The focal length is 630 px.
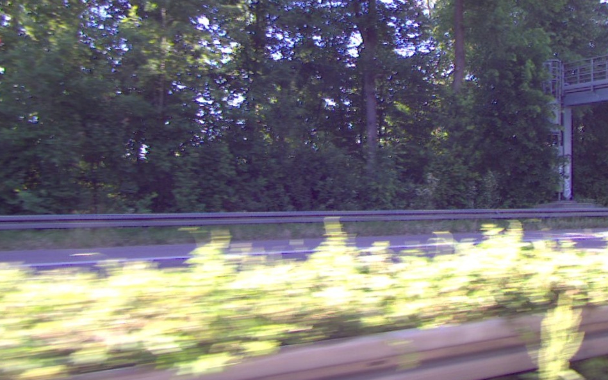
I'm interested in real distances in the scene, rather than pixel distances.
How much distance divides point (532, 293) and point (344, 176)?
67.6 ft

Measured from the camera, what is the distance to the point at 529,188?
28.3 m

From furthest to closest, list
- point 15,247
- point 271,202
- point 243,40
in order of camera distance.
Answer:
point 243,40 → point 271,202 → point 15,247

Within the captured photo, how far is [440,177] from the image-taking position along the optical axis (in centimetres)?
2506

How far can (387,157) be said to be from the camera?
27.4m

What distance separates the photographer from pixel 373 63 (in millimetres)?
26308

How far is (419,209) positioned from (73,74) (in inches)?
464

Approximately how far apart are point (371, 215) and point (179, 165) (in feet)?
20.5

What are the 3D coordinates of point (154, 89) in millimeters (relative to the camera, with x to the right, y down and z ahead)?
(-5629, -3630, 23612)

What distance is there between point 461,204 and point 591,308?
74.2ft

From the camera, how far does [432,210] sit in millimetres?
21496

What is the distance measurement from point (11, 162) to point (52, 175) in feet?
3.60

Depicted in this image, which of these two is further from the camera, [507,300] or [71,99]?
[71,99]

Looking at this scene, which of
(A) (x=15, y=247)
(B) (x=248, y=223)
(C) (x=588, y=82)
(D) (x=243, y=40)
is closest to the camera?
(A) (x=15, y=247)

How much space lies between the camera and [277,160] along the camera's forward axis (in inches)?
859

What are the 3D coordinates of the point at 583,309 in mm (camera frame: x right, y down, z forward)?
(1590, 653, 3605)

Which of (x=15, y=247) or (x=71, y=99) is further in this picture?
(x=71, y=99)

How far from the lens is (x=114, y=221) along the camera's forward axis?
1606 centimetres

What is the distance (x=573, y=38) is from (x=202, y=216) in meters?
27.9

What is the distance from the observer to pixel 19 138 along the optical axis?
16.7 meters

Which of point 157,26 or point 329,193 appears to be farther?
point 329,193

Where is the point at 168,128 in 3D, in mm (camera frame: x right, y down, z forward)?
(-4245, -1840, 19629)

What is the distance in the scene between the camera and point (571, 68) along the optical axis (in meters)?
30.3
